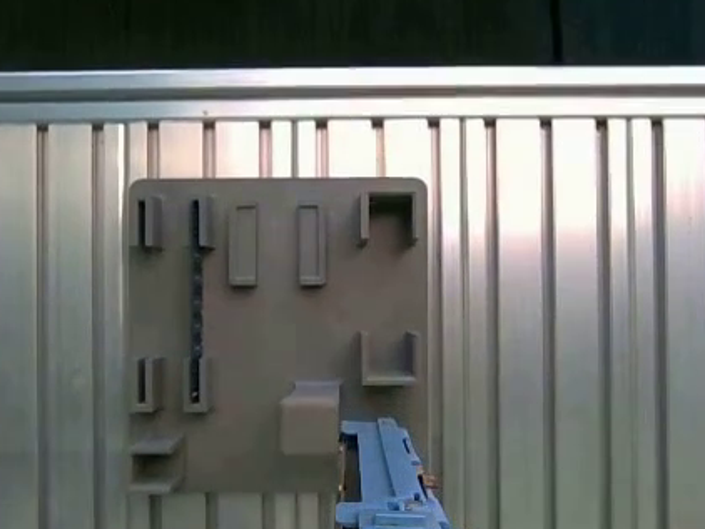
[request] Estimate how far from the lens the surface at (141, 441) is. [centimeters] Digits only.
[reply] 42.5
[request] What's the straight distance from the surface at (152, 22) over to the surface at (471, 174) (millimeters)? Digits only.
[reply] 1053
